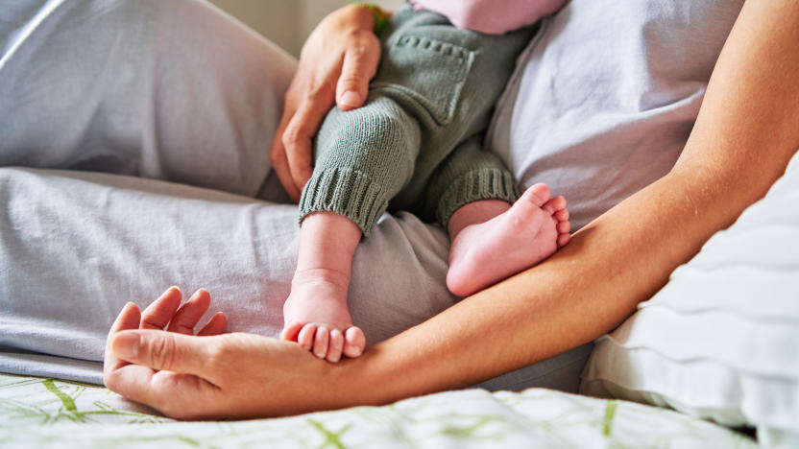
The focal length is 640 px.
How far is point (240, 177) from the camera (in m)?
0.556
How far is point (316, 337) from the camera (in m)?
0.351
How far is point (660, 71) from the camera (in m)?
0.429
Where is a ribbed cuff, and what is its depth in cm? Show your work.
Position in the image: (345, 197)
Edge pixels: (302, 189), (387, 205)
Size in the image = sqrt((387 - 302)^2 + (205 - 189)^2) = 86 px
True size: about 5.5 cm
Distance from the camera = focal length * true size / size in the image = 640 * 5.5 / 86 = 40.9 cm
